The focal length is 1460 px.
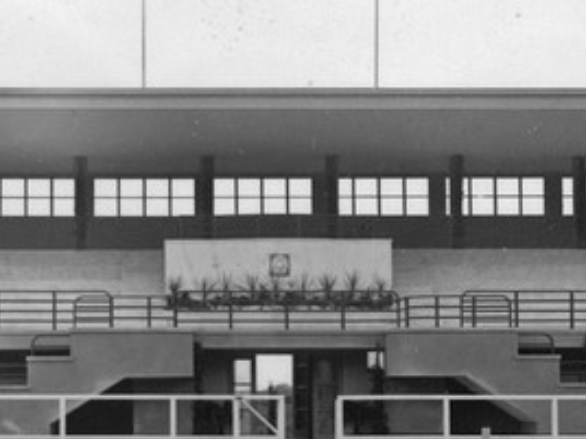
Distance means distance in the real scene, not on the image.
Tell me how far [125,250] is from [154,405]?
31.4 feet

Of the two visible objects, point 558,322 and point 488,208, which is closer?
point 558,322

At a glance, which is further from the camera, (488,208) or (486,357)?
(488,208)

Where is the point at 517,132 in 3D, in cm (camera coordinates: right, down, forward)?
(578, -225, 3806)

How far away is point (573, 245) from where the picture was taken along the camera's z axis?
41517 millimetres

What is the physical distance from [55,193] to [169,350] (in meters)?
12.8

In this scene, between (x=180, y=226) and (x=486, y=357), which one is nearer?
(x=486, y=357)

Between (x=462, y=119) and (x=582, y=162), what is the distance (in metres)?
5.54

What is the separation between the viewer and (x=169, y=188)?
1641 inches

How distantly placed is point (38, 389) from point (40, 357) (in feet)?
2.81

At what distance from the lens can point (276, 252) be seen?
123ft

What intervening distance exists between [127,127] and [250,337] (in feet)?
27.2

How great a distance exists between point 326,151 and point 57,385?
1290cm

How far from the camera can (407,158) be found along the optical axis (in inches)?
1587

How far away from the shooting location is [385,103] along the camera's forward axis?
118ft

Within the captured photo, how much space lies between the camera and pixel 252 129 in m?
37.5

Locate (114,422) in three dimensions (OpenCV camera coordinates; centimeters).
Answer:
(-408, 465, 3320)

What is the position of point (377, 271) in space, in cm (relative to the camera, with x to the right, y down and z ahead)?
(216, 135, 3755)

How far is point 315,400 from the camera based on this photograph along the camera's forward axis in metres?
33.2

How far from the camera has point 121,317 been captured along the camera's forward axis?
3586 centimetres

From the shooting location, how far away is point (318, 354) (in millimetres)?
33797
